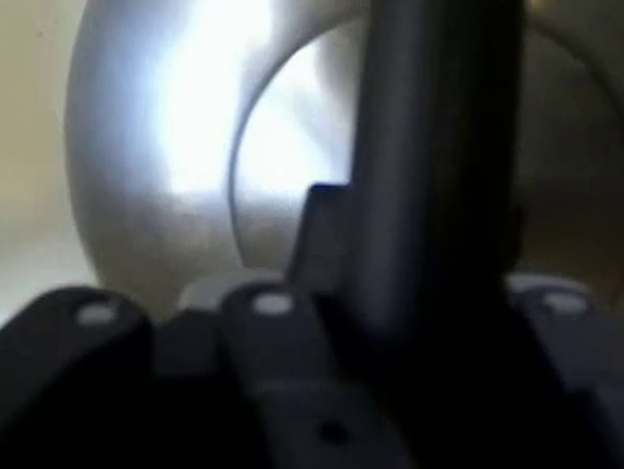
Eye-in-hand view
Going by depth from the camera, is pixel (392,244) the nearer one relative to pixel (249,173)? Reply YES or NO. YES
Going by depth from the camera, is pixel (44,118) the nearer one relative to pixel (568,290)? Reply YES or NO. NO
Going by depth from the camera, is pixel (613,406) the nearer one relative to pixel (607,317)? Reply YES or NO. YES
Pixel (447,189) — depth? around 126 millimetres
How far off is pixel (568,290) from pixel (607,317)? around 5 millimetres
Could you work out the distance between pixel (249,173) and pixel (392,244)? around 75 millimetres
